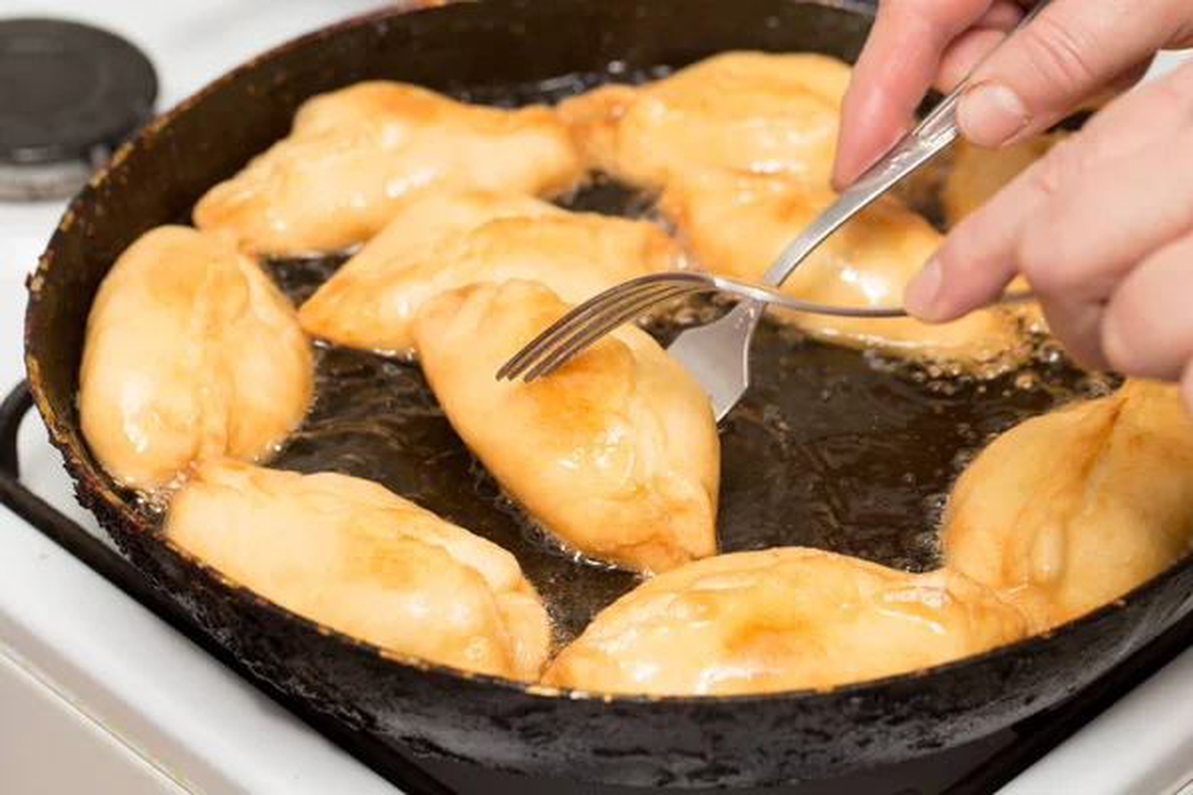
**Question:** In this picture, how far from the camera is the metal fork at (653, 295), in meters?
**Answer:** That's 0.546m.

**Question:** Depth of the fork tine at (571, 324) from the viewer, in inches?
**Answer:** 21.2in.

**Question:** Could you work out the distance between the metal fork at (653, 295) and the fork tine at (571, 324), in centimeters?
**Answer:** The distance is about 2.2cm.

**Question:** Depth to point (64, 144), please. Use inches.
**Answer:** The camera is 26.6in from point (64, 144).

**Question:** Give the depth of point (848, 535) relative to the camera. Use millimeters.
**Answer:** Close to 550mm.

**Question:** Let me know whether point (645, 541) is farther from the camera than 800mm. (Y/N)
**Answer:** N

